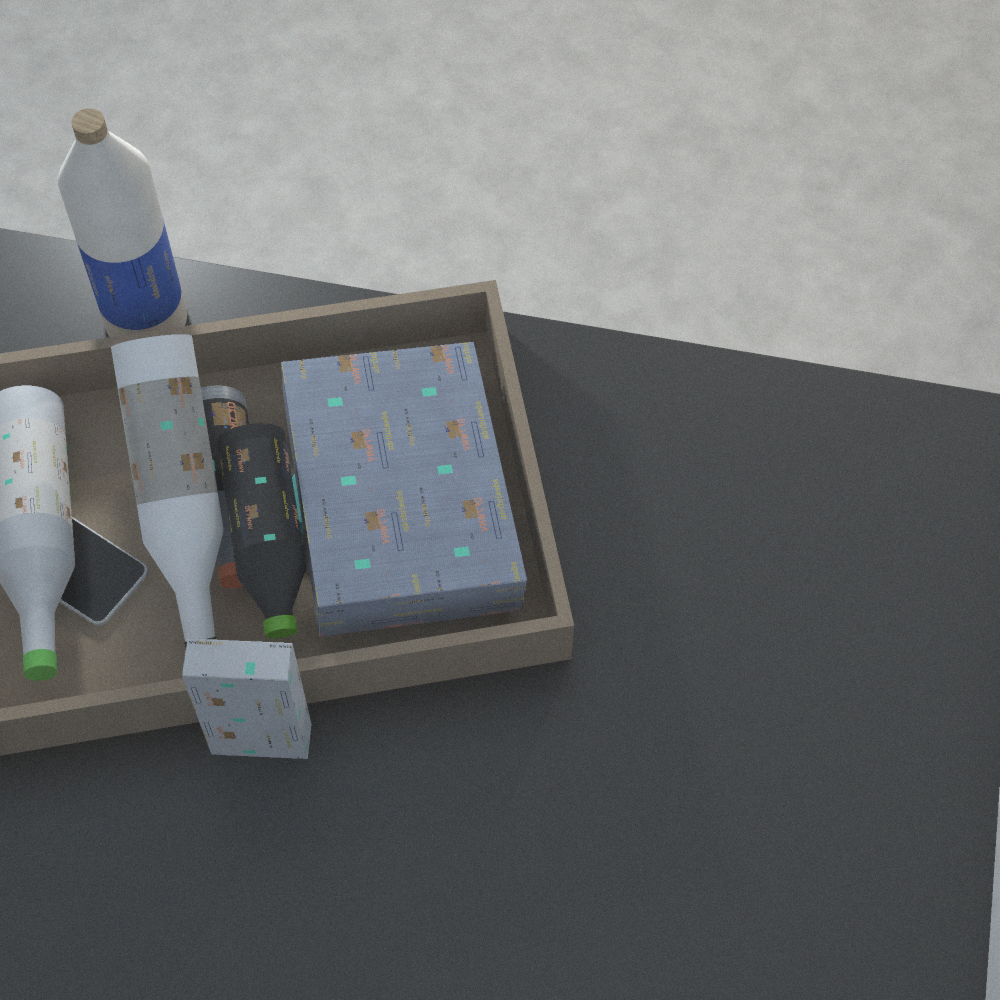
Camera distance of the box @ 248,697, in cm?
154 centimetres

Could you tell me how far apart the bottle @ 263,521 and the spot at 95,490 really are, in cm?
24 centimetres

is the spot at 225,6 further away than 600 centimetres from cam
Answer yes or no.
No

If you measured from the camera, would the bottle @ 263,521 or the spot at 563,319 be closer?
The bottle @ 263,521

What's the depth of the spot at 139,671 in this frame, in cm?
170 centimetres

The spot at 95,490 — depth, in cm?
180 centimetres

